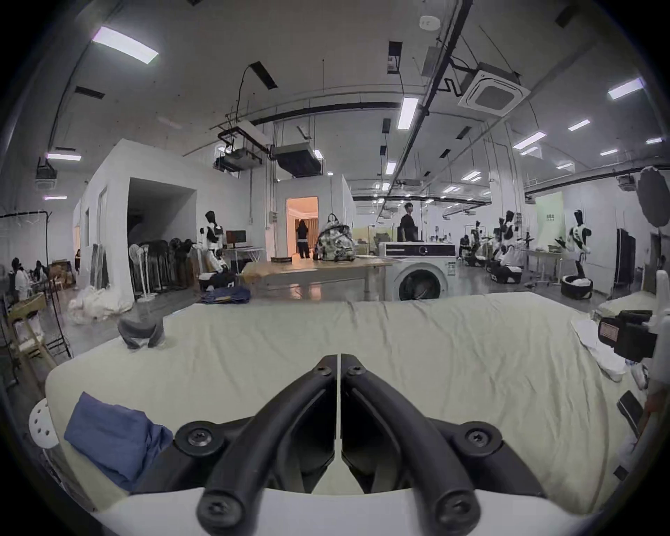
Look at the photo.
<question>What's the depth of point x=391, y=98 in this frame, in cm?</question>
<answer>Estimated at 375.9 centimeters.</answer>
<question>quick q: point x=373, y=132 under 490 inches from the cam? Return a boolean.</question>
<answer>True</answer>
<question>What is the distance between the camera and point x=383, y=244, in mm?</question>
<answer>Roughly 1494 millimeters from the viewpoint.</answer>
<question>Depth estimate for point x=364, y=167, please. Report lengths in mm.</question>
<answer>Roughly 8190 millimeters from the viewpoint.</answer>
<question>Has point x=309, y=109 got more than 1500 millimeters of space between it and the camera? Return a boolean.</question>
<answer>True</answer>
